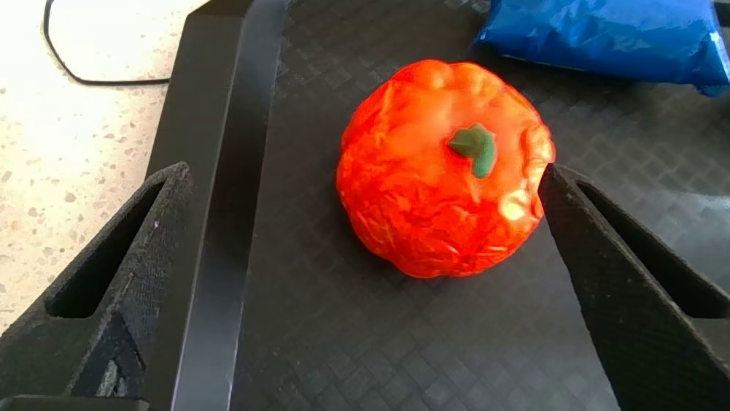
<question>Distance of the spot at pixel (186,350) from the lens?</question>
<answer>Depth: 15.7 centimeters.</answer>
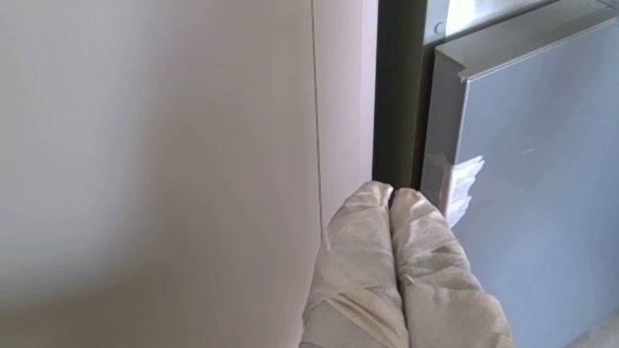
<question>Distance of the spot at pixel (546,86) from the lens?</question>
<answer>Depth: 61.3 centimeters.</answer>
